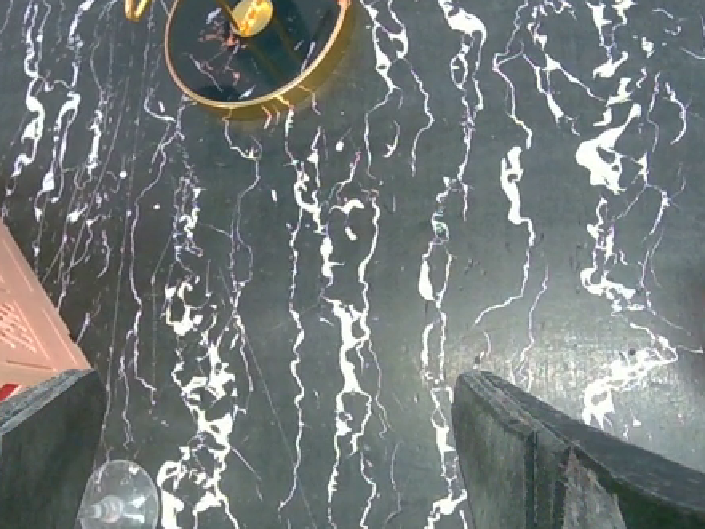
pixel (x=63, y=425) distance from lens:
12.1 cm.
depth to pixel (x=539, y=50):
43.7 cm.
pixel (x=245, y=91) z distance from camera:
47.7 cm.
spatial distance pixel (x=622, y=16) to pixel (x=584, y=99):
6.0 cm.
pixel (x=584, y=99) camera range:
41.8 cm.
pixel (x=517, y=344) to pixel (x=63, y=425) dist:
31.1 cm.
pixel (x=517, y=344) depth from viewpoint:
38.8 cm.
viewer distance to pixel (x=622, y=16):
42.6 cm.
